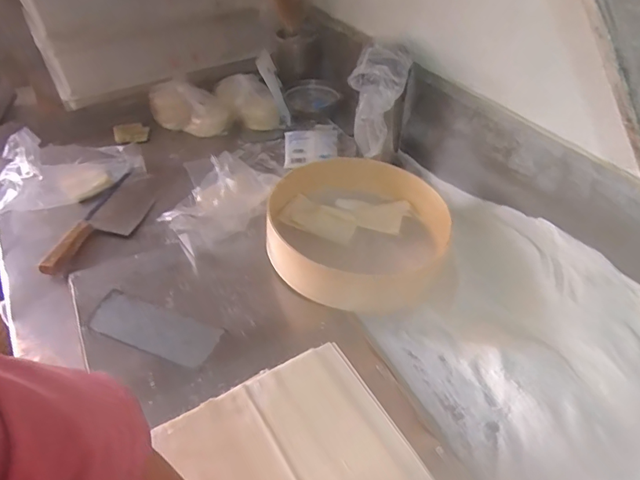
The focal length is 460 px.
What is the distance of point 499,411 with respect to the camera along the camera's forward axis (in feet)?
1.94

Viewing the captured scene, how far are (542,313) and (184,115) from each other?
86.3 cm

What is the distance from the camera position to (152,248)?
765mm

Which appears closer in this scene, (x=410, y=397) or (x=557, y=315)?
(x=410, y=397)

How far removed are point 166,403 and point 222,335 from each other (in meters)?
0.12

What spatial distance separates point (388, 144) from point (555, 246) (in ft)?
1.27

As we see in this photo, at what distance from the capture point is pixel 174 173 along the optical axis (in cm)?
91.6

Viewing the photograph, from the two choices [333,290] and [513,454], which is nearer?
[513,454]

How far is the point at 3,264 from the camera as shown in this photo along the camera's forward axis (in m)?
0.72

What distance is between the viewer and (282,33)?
1.08 meters

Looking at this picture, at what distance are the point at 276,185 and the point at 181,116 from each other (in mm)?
444

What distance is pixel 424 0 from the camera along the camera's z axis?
86.9 centimetres

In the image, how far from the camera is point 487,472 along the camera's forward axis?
0.54 meters

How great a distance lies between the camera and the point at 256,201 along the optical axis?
0.80 metres

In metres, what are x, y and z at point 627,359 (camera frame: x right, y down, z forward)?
(0.408, 0.158, 0.616)

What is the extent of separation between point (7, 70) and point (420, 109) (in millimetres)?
912

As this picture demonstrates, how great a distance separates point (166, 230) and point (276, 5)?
2.011ft

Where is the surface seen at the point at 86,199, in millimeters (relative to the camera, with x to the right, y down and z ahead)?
(-423, -73, 838)

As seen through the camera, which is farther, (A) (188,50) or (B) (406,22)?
(A) (188,50)

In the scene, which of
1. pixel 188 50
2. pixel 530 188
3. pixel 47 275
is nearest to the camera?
pixel 47 275

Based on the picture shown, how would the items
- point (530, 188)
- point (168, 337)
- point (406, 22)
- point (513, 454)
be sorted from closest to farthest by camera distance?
point (513, 454) → point (168, 337) → point (530, 188) → point (406, 22)

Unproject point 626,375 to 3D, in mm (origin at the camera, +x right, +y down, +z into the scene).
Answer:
(398, 177, 603)

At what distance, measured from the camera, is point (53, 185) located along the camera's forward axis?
805mm
